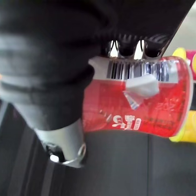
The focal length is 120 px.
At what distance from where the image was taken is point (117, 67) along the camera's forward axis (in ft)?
0.303

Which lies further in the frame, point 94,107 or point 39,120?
point 94,107

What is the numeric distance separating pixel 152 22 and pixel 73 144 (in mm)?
84

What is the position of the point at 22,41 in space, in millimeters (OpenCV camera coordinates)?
(-25, -19, 43)

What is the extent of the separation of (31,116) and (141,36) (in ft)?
0.261

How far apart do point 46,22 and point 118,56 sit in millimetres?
87

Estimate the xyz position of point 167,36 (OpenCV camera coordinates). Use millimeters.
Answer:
(45, -40, 80)

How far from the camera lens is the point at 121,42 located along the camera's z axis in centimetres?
9.8

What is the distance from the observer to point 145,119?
0.294 ft

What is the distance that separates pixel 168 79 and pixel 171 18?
1.45 inches

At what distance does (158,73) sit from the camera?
0.288 feet

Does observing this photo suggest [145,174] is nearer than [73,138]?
No

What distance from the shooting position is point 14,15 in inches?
1.52

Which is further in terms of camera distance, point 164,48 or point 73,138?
point 164,48

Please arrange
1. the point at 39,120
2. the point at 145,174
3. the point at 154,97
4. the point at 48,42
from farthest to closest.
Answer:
the point at 145,174, the point at 154,97, the point at 39,120, the point at 48,42

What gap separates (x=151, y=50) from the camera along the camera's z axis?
0.099 meters

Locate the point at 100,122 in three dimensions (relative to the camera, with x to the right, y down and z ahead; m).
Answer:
(0.002, 0.019, 0.092)

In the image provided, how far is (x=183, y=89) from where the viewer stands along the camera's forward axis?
0.084m

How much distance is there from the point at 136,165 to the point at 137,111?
16.23 inches

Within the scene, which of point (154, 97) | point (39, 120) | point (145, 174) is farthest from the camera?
point (145, 174)

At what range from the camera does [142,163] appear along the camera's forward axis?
41.8 cm

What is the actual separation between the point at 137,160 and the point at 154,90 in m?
0.417

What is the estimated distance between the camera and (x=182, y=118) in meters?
0.088
